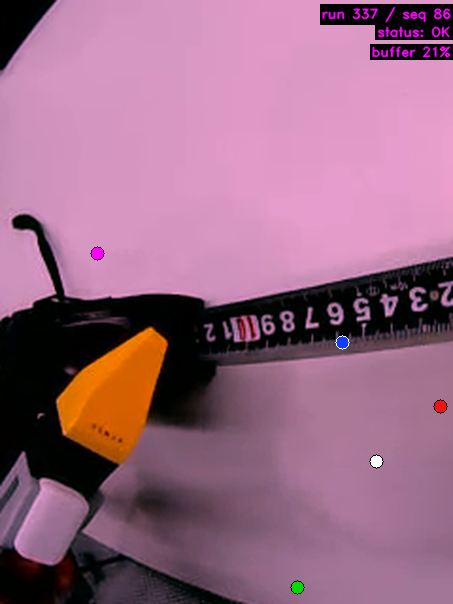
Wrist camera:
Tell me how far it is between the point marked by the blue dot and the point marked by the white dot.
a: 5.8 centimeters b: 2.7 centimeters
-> a
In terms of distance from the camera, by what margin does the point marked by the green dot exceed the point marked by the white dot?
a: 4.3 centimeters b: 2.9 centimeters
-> b
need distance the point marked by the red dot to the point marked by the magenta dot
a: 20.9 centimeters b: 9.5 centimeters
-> a
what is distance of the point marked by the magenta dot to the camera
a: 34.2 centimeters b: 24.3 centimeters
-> b
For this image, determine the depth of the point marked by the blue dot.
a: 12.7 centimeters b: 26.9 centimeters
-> a
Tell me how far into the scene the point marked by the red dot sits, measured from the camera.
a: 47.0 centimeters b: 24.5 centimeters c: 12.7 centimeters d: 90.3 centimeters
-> c
